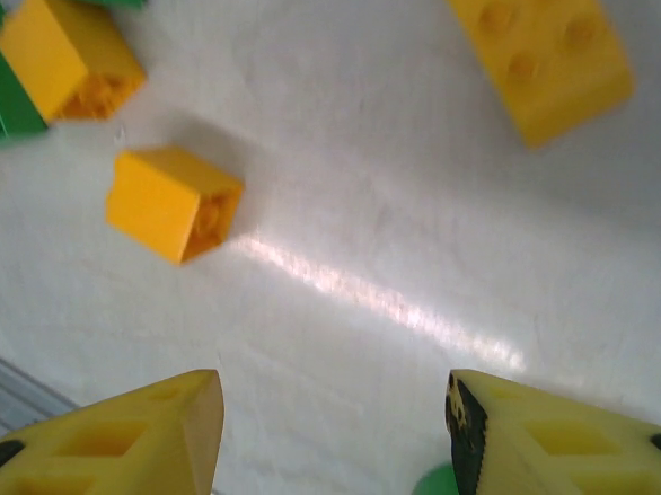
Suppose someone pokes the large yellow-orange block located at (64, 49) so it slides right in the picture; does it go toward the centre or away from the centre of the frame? Toward the centre
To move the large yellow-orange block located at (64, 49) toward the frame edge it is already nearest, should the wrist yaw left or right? Right
